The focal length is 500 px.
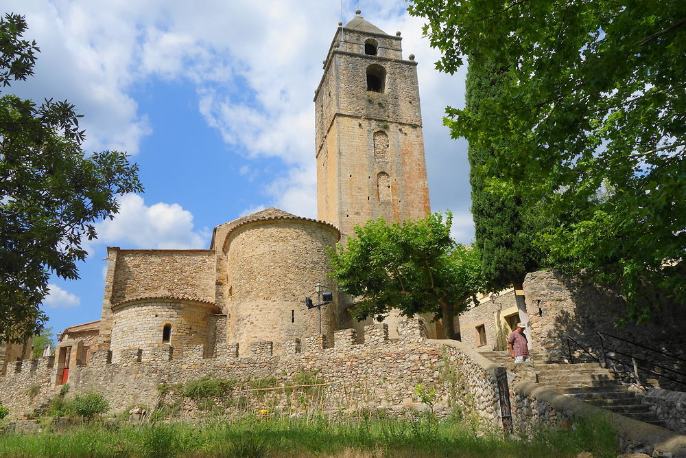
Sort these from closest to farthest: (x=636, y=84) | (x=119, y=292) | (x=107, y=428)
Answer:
(x=636, y=84) → (x=107, y=428) → (x=119, y=292)

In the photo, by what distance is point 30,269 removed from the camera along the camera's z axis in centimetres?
768

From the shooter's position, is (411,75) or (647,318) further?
(411,75)

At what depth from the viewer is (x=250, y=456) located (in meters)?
7.32

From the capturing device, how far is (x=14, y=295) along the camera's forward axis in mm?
8008

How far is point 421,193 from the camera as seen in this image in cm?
3281

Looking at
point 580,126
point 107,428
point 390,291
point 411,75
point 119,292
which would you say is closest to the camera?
point 580,126

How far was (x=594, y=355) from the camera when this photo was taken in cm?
1318

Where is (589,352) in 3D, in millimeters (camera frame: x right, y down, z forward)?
(6404, 3206, 13039)

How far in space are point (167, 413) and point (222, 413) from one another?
1929 millimetres

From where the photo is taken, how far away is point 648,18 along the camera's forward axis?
7.57 m

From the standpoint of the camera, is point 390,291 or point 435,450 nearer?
point 435,450

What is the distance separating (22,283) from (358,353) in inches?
389

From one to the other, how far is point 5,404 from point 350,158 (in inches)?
868

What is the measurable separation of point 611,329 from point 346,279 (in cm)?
979

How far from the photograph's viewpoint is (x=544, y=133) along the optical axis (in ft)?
23.6

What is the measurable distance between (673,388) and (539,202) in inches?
222

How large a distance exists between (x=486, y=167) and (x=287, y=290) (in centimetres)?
1382

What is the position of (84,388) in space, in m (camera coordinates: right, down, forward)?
(-9.55, 5.91, 18.56)

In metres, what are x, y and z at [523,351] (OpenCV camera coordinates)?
(4.38, 2.97, 12.22)

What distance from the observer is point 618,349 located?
43.8 feet

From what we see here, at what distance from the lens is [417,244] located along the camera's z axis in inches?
744
